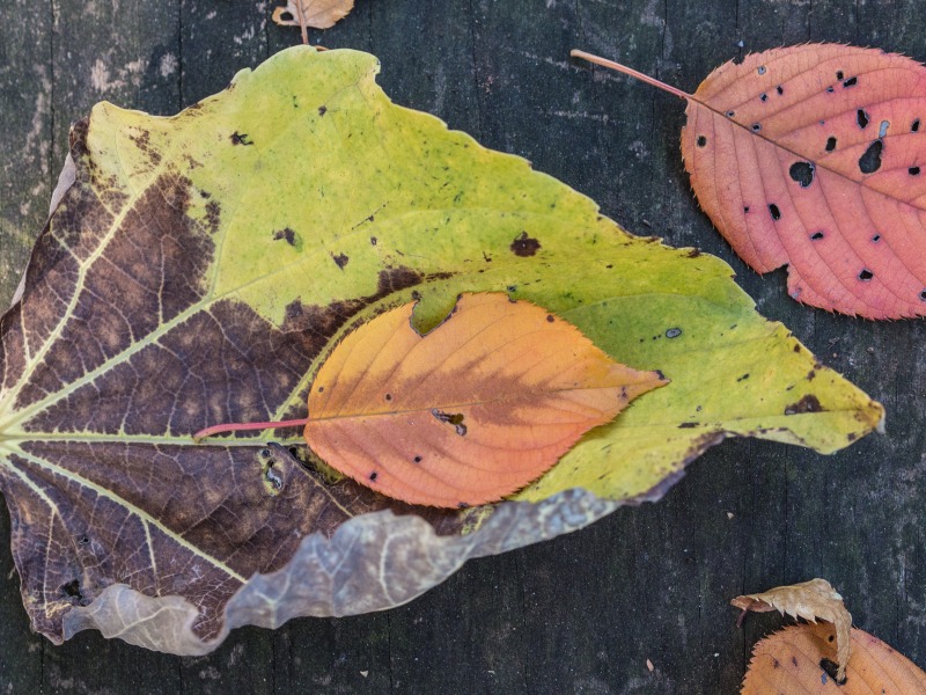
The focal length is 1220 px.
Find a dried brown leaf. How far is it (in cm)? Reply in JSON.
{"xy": [807, 609], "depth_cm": 25.6}
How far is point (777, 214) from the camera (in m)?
0.258
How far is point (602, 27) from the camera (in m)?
0.261
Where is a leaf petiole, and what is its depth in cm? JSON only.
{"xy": [247, 426], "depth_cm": 23.7}
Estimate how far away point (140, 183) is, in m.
0.230
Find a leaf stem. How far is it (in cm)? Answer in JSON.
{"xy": [630, 73], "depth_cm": 25.6}
